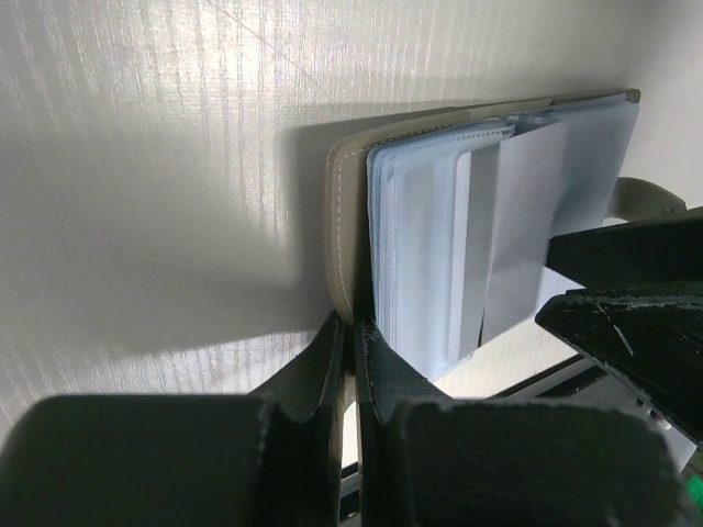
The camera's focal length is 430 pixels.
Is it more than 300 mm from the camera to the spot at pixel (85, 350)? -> no
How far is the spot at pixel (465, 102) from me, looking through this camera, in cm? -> 13.4 cm
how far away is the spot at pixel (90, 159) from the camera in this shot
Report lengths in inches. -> 3.6 in
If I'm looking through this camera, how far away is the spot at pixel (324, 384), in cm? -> 8.4 cm
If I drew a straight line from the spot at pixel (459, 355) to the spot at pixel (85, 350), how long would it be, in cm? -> 12.9 cm
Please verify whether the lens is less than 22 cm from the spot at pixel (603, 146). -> yes
